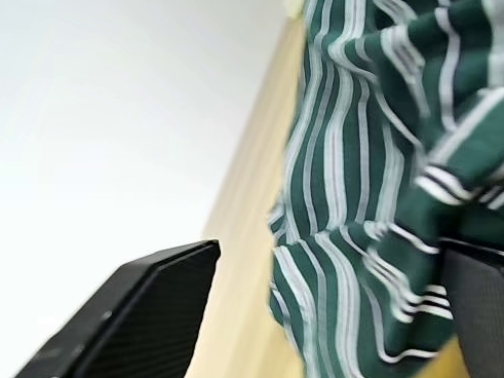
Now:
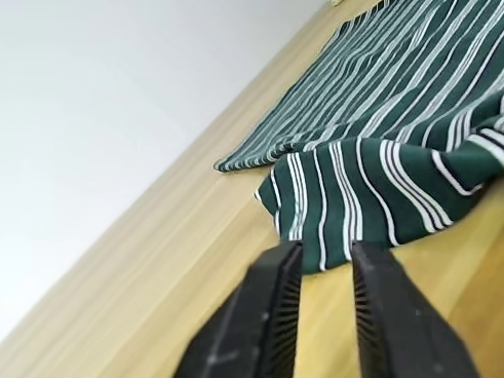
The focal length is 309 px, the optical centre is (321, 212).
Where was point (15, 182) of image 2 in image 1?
hidden
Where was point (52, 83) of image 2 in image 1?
[111, 216]
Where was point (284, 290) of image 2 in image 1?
on the gripper
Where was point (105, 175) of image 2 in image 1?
hidden
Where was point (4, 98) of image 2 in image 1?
[78, 243]
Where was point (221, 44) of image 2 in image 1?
[230, 122]
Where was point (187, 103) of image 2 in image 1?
[219, 185]
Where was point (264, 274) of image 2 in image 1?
on the gripper
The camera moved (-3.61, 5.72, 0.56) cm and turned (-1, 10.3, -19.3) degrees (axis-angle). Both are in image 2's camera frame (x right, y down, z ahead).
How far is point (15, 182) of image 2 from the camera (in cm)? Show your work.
Same point in image 1: hidden, so can't triangulate
Depth ≈ 49.0 cm
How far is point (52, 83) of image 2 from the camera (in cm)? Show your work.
Same point in image 1: (111, 216)
Lens distortion: small
With the camera's turn undone = (111, 216) rotated by (1, -10.3, 19.3) degrees = (32, 120)
Parallax in y = 120 - 83 = 37 px
Pixels from centre = 120 - 212 = -92 px
Depth = (focal length × move down - pixels from centre × move ahead) / parallax = (309 × 5.72 - (-92) × 0.56) / 37 = (1767.48 - (-51.52)) / 37 = 1819 / 37 = 49.2 cm
